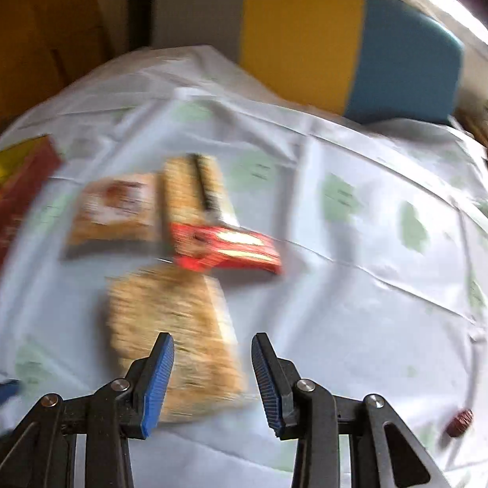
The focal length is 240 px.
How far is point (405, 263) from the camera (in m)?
0.173
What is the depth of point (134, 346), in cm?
13.9
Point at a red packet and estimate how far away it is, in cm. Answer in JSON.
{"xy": [203, 248], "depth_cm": 16.1}
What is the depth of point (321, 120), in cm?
26.2
